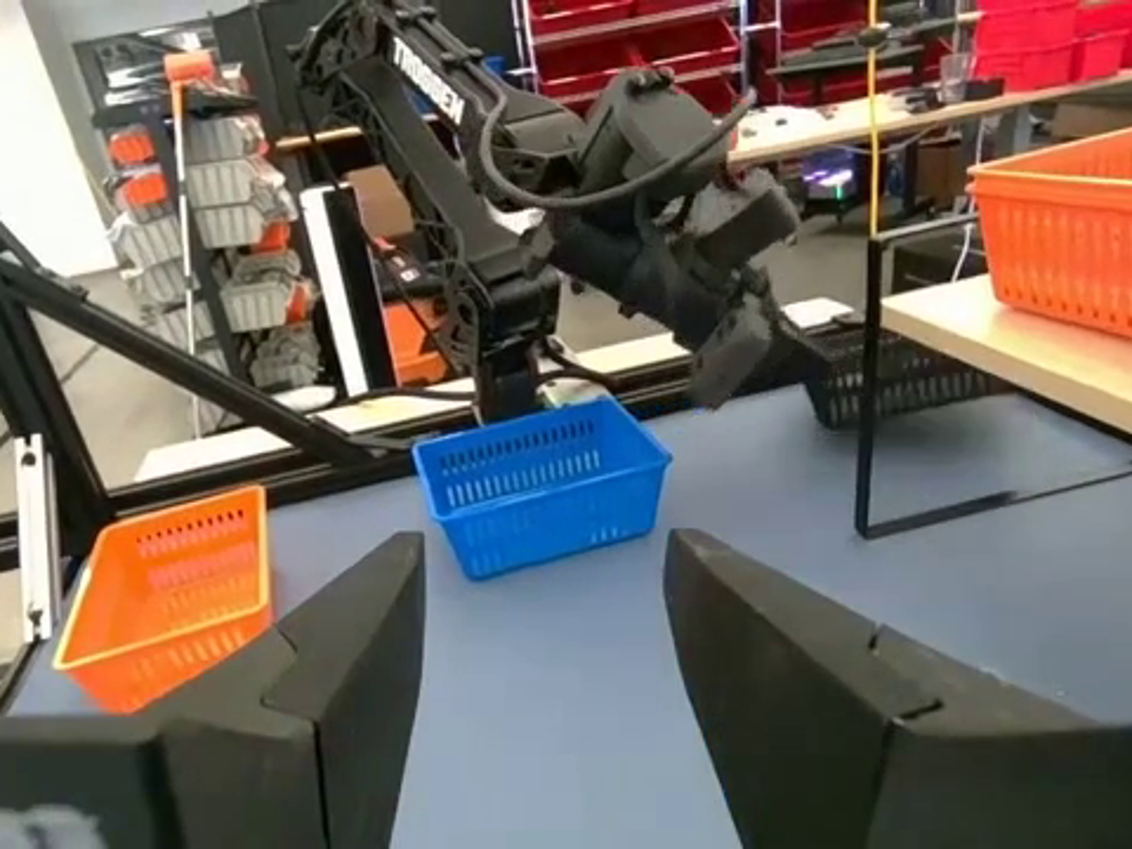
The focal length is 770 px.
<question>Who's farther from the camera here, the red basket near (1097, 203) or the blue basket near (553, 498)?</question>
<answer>In terms of distance to the camera, between the red basket near (1097, 203) and the blue basket near (553, 498) the larger belongs to the blue basket.</answer>
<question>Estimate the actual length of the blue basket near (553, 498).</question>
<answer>The real-world length of the blue basket near (553, 498) comes to approximately 16.5 cm.</answer>
